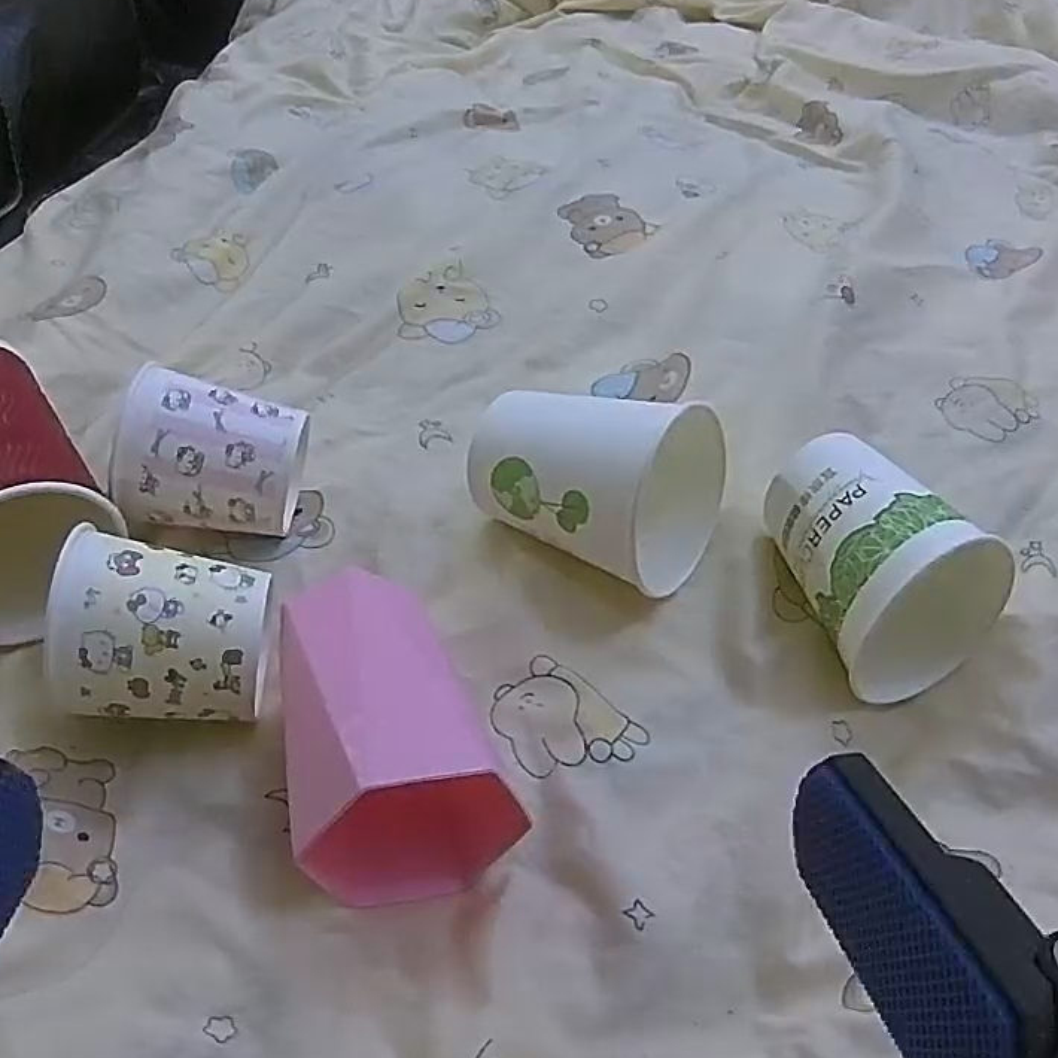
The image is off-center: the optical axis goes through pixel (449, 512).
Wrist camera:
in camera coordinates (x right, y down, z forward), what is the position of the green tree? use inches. 2.4, -0.3, 12.2
